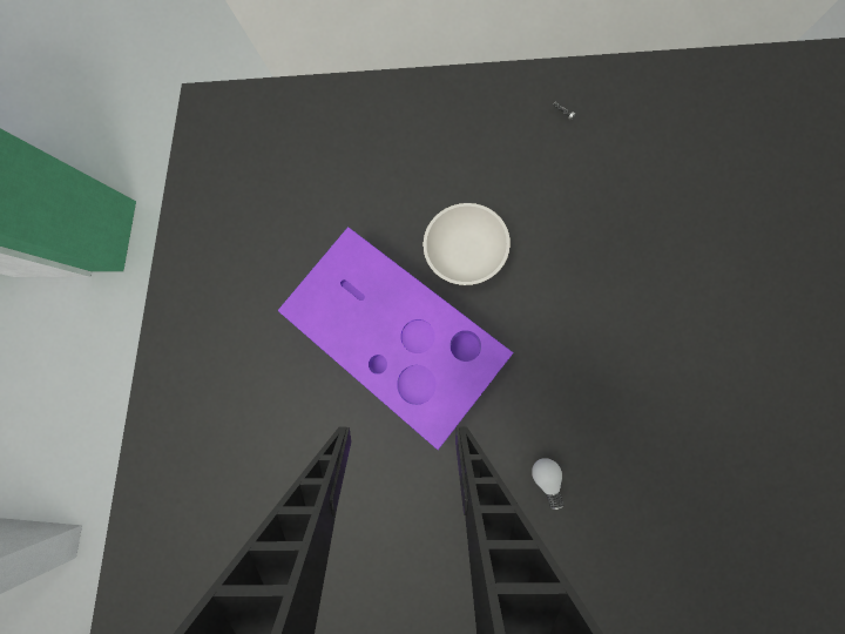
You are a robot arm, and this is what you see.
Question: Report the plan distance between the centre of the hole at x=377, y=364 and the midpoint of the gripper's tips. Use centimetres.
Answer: 6

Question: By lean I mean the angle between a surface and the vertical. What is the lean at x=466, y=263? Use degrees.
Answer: 90

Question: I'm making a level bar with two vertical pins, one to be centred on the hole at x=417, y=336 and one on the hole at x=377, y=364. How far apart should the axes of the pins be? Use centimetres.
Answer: 4

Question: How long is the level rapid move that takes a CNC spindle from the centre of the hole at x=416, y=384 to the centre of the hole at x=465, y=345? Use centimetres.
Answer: 5

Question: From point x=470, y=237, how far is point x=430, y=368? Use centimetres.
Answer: 14

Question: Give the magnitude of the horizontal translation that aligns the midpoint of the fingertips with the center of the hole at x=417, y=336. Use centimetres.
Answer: 6

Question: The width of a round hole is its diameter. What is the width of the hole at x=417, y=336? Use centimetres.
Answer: 3

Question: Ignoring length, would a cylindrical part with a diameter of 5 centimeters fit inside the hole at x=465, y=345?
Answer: no

